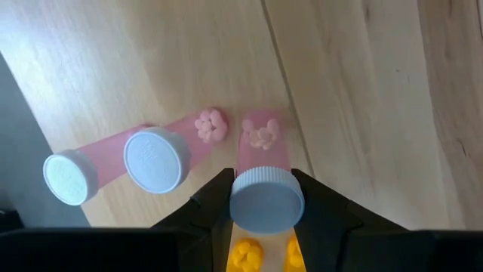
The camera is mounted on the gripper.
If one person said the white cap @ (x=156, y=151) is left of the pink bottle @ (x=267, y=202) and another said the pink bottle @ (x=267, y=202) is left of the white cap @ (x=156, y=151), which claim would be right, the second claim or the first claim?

the first claim

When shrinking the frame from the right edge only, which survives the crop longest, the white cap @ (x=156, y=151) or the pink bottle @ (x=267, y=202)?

the white cap

